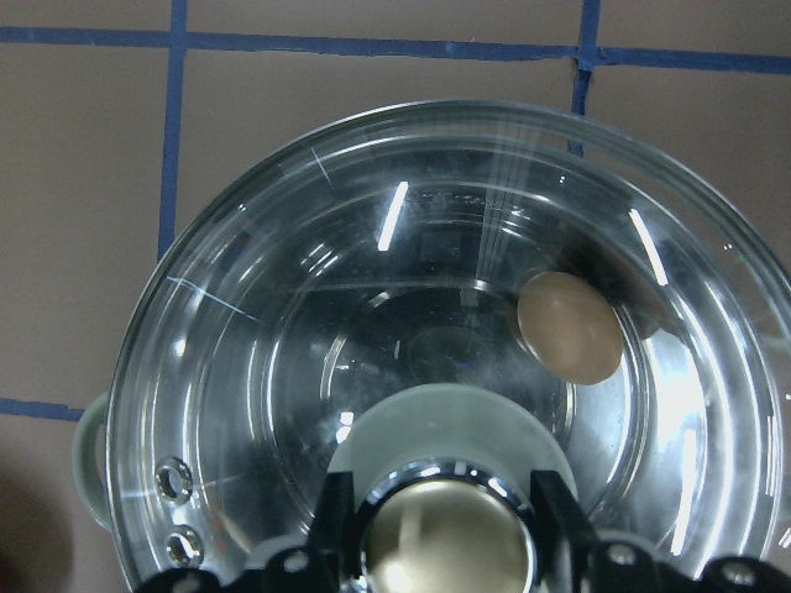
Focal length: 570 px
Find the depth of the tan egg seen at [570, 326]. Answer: 27 centimetres
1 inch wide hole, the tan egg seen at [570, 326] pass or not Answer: no
